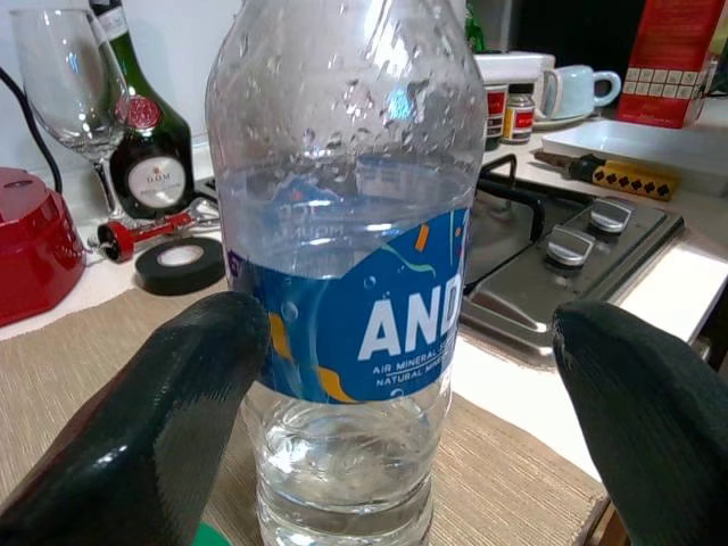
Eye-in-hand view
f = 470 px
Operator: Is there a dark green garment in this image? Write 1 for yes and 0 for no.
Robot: 0
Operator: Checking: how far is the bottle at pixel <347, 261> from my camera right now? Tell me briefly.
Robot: 9.8 cm, roughly.
